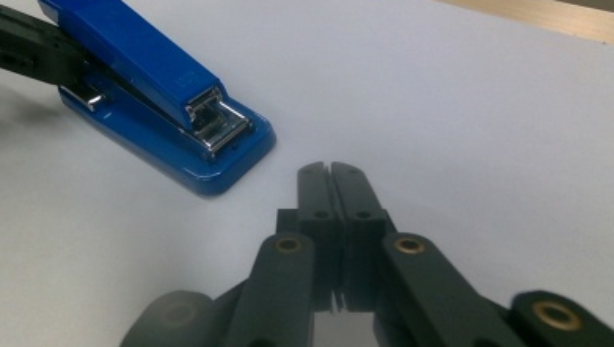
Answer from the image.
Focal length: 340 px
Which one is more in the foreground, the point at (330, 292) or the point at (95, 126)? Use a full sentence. Between the point at (330, 292) and the point at (95, 126), the one more in the foreground is the point at (330, 292).
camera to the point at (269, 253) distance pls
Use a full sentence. The z-distance from the camera to the point at (269, 253) is 2.6 inches.
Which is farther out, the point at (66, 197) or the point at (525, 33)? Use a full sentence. Ranking the point at (66, 197) and the point at (525, 33) by depth, the farther comes out as the point at (525, 33).
